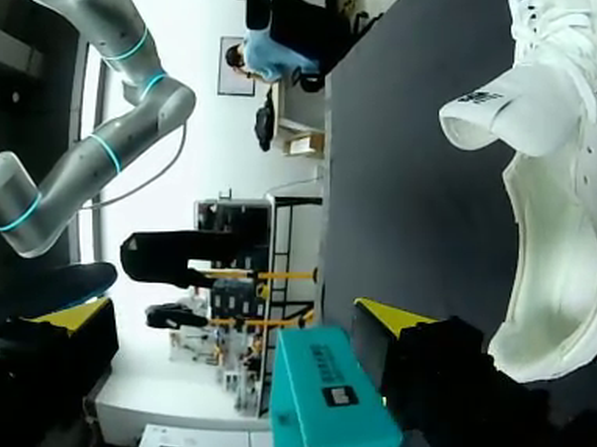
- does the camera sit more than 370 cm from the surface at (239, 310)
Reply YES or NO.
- NO
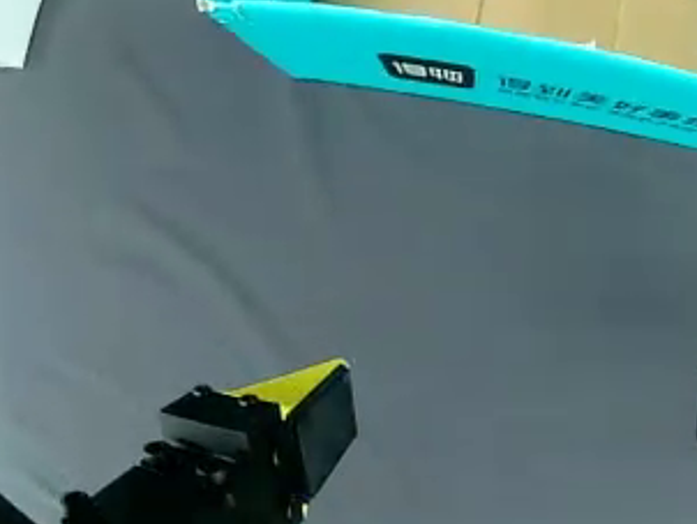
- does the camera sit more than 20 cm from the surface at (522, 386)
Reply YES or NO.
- YES
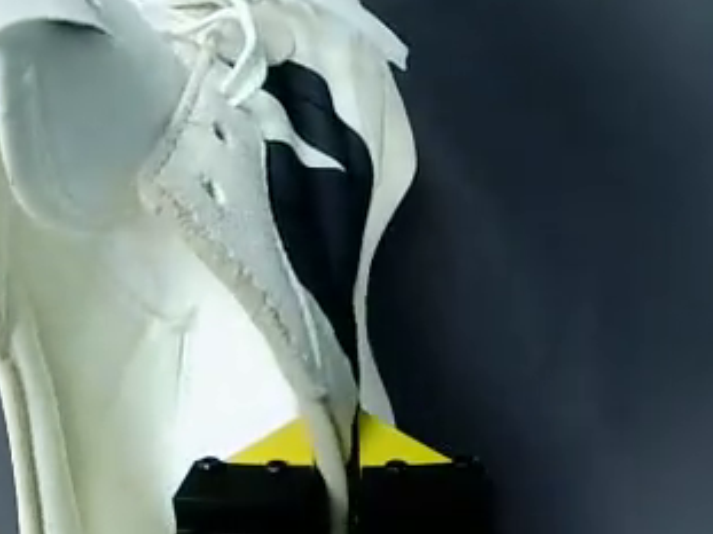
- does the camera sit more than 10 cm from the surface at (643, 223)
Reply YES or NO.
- YES
